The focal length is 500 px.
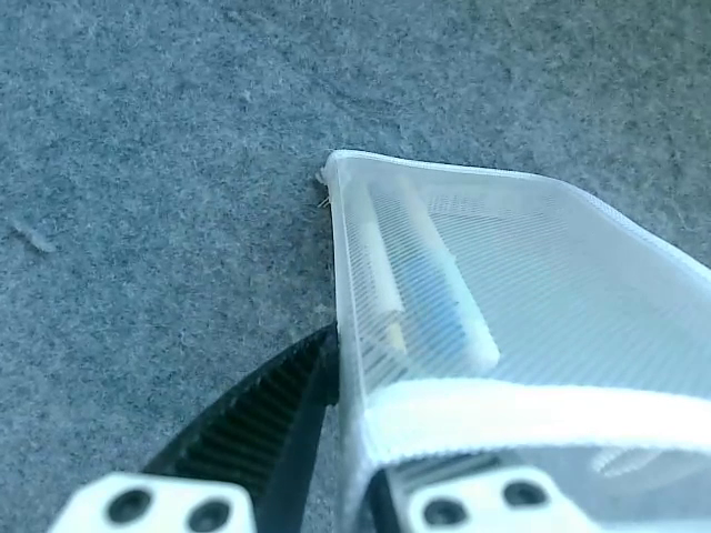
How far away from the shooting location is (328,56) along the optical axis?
0.28 meters

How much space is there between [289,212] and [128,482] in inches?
8.04

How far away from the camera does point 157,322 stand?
0.862ft

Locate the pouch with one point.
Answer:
[500,289]

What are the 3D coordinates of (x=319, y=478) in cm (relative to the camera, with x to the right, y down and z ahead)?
(-1.6, 10.9, 25.7)

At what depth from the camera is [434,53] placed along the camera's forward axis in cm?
28.9

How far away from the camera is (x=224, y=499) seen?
0.249 ft

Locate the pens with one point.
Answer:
(428, 294)

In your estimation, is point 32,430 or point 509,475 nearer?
point 509,475

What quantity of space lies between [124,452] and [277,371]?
18.4cm

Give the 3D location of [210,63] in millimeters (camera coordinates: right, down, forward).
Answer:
(-77, -109, 276)

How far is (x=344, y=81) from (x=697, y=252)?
0.23 metres

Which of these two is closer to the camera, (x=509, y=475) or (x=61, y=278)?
(x=509, y=475)

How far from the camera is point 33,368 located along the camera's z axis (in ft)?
0.84

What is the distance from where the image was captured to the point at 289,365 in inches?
4.82

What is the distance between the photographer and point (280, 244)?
0.890 feet

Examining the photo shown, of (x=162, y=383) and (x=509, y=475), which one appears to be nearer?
(x=509, y=475)

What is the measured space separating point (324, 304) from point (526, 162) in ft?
0.46

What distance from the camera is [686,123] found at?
30.1 centimetres
